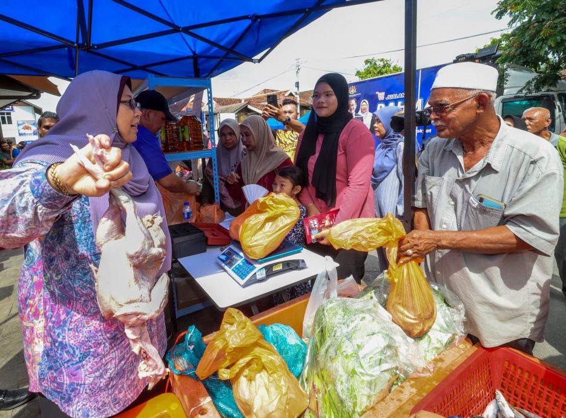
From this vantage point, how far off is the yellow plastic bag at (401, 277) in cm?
about 105.4 centimetres
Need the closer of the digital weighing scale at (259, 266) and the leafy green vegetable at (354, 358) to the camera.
the leafy green vegetable
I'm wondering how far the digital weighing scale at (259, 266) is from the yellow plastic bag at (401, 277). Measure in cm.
about 64.9 centimetres
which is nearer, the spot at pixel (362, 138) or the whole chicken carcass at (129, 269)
the whole chicken carcass at (129, 269)
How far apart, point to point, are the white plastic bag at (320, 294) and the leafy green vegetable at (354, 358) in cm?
about 36.8 centimetres
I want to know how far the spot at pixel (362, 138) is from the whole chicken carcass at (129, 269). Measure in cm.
about 132.4 centimetres
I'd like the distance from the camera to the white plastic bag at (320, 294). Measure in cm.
about 125.7 centimetres
